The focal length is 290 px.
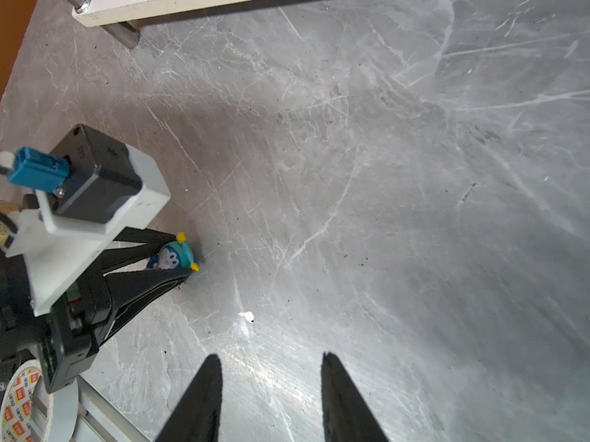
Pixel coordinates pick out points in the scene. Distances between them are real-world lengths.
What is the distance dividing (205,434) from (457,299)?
15.8 centimetres

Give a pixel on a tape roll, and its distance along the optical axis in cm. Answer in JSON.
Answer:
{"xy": [22, 414], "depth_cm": 30.5}

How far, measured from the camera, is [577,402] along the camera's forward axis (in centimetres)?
15.7

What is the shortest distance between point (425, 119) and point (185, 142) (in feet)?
0.72

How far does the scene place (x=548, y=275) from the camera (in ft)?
0.55

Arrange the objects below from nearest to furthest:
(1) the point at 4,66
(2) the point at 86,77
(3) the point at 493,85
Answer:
(3) the point at 493,85 < (2) the point at 86,77 < (1) the point at 4,66

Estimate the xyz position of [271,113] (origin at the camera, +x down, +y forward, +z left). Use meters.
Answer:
(-0.089, 0.252, 0.022)

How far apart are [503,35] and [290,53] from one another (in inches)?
6.06

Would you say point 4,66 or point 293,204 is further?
point 4,66

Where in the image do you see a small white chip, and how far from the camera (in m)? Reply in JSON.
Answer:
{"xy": [247, 316], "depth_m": 0.230}

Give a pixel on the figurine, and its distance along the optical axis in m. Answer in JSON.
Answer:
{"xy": [175, 255], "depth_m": 0.236}

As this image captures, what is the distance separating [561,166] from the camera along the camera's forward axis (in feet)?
0.56

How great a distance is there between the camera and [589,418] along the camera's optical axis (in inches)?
6.09

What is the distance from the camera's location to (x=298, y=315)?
0.21 metres

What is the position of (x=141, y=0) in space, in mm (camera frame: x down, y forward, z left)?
(-192, 250, 144)

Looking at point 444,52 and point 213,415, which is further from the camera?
point 444,52

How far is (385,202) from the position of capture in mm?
205

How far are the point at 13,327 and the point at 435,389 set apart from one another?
234 mm

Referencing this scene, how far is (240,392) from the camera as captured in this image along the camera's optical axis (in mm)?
223

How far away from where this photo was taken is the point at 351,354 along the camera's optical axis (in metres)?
0.20
